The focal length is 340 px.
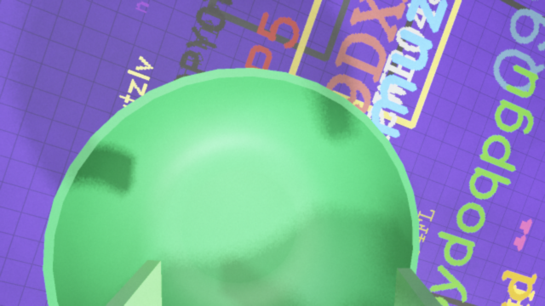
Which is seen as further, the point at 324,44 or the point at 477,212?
the point at 477,212

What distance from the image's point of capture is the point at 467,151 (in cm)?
19.0

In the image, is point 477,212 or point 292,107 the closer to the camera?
point 292,107

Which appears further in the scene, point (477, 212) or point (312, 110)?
point (477, 212)

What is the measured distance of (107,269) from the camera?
0.141 meters

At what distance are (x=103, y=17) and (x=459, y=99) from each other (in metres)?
0.184

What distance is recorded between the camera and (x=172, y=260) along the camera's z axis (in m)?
0.162

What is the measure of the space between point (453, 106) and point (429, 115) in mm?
15

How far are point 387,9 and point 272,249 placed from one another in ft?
0.445

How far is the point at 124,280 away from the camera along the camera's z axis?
0.483 feet

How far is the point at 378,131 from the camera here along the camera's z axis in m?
0.134

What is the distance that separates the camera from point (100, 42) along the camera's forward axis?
5.95 inches

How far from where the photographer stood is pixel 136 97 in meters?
0.156

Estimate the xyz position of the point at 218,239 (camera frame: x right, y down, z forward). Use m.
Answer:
(-0.026, 0.042, 0.165)

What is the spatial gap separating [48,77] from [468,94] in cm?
21.0

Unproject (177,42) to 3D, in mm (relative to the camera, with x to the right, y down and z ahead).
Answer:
(-44, -51, 157)

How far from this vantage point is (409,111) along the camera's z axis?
0.181m
